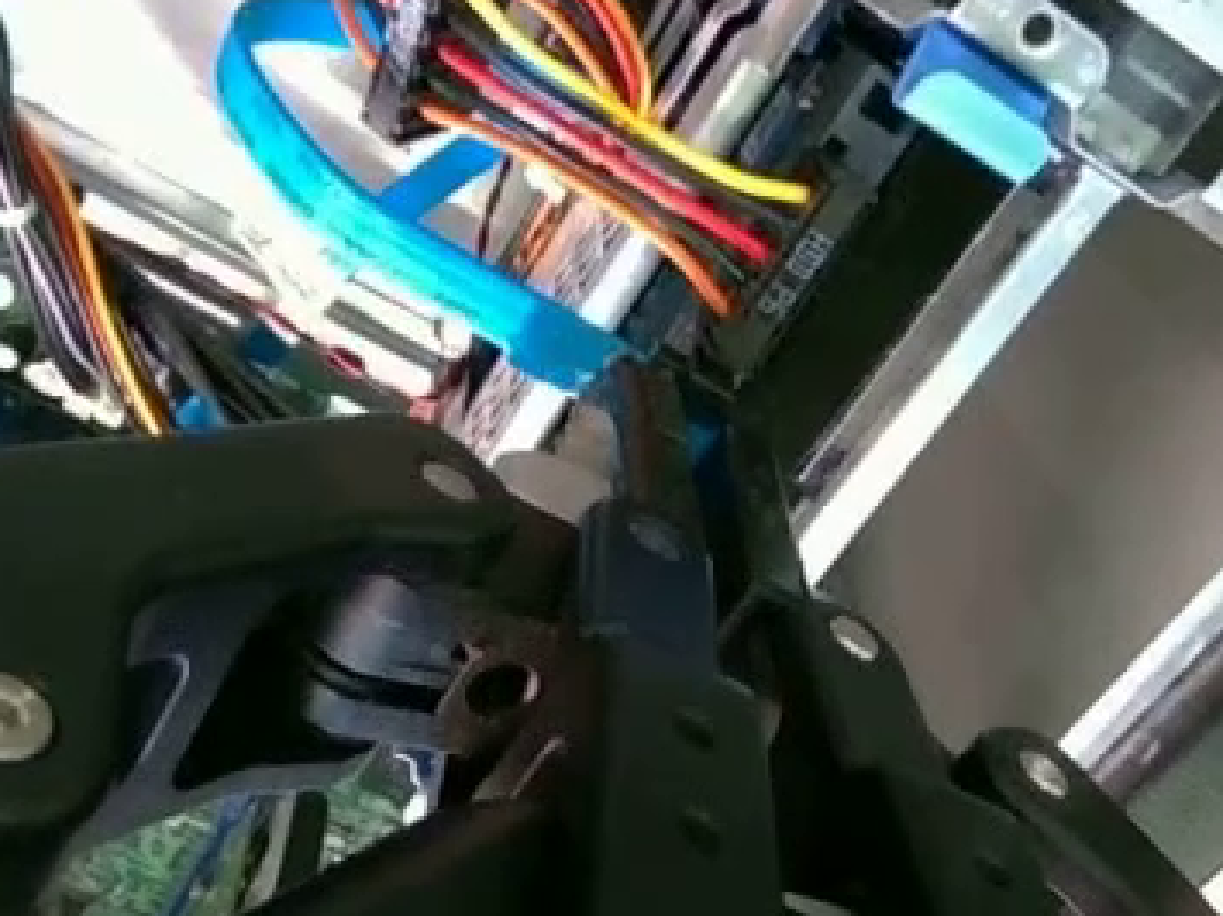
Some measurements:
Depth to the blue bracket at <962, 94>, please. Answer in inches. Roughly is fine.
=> 5 inches
